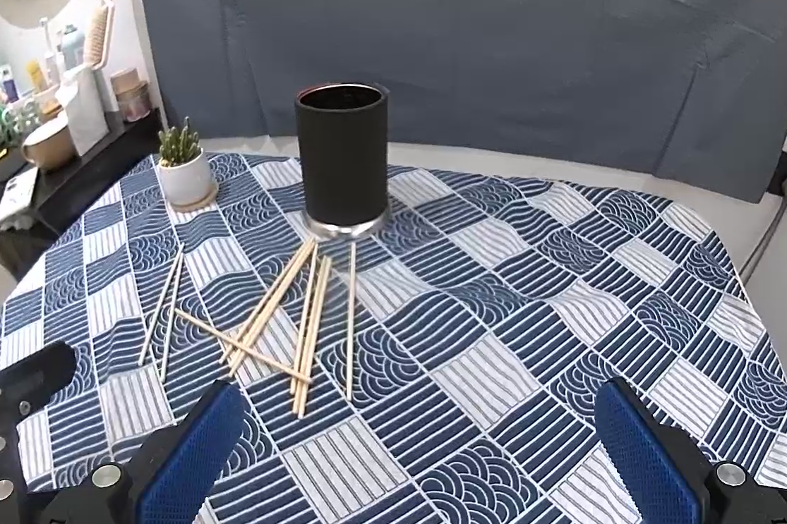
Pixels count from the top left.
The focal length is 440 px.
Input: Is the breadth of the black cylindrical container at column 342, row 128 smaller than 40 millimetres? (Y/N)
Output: N
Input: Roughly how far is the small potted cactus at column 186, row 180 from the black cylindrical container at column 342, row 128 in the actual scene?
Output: about 257 millimetres
